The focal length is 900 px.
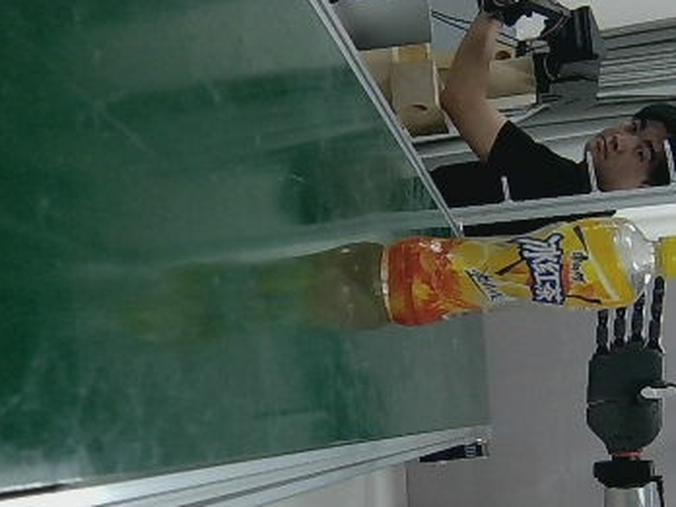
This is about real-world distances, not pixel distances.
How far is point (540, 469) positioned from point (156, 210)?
1.511 m

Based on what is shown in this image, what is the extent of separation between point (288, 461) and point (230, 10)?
19.0 cm

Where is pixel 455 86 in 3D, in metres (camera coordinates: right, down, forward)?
(0.253, -0.357, 1.938)

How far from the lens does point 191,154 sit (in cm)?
31.7

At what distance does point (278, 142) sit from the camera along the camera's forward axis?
42.6 centimetres

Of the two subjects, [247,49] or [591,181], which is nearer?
[247,49]

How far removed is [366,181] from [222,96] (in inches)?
10.62

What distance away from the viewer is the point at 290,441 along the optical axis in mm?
394

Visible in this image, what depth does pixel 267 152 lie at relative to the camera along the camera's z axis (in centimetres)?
40.6

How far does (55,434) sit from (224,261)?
0.428ft

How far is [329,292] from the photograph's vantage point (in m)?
0.496

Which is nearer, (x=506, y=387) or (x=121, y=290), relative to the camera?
(x=121, y=290)

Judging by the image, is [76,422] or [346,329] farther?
[346,329]

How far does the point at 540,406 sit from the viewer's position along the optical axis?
1.680 metres

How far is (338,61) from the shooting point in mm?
585

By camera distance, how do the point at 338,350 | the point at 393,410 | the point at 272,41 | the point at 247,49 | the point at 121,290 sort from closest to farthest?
the point at 121,290 → the point at 247,49 → the point at 272,41 → the point at 338,350 → the point at 393,410

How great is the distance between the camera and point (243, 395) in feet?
1.121

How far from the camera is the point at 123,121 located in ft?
0.881

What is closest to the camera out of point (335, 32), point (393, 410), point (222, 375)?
point (222, 375)

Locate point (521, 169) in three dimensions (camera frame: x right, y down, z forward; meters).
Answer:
(0.393, -0.179, 1.910)

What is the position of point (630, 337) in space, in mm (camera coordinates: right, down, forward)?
(445, 126, 1330)

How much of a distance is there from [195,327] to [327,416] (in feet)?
0.577

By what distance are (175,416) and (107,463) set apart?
0.045 metres
